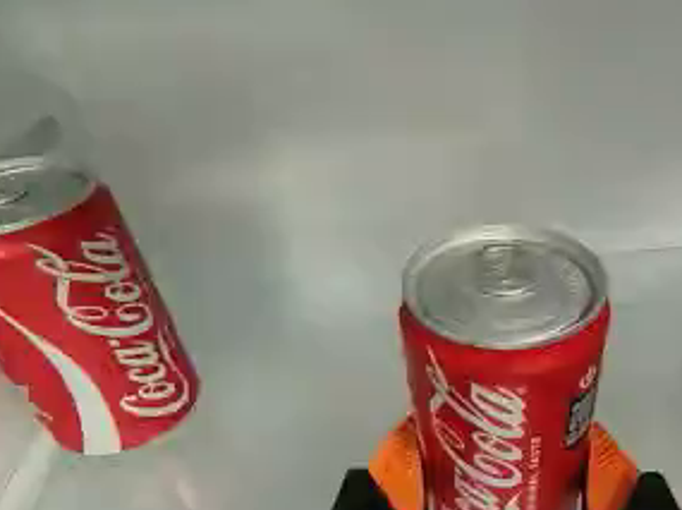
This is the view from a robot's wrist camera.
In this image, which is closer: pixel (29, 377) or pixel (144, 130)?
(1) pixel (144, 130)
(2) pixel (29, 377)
2

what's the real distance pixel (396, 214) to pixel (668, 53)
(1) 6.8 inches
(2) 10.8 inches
1

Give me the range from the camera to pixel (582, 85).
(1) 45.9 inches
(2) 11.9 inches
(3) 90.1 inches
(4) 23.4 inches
2

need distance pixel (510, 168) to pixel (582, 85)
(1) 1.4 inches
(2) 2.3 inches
2

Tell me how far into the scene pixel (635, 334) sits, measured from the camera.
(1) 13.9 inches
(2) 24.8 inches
1

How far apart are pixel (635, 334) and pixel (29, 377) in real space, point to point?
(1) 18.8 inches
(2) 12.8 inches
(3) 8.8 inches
2

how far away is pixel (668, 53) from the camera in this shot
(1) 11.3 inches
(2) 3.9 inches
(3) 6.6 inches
1

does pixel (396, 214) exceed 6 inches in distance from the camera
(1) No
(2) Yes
2

